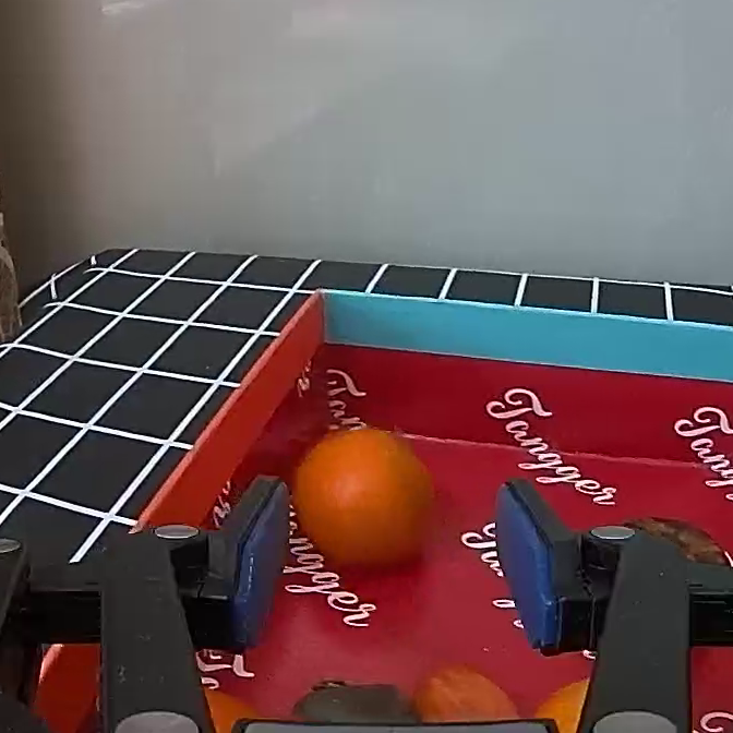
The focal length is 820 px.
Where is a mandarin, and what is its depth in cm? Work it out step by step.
Pixel: (363, 491)
Edge pixels: (362, 428), (362, 565)
Size in pixels = 565 − 428 = 137 px
True size ≈ 4.1 cm
Distance = focal length × true size ÷ size in pixels = 820 × 4.1 ÷ 137 = 24.5 cm
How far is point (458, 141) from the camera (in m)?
0.46
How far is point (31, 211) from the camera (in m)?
0.55
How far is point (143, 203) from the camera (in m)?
0.53
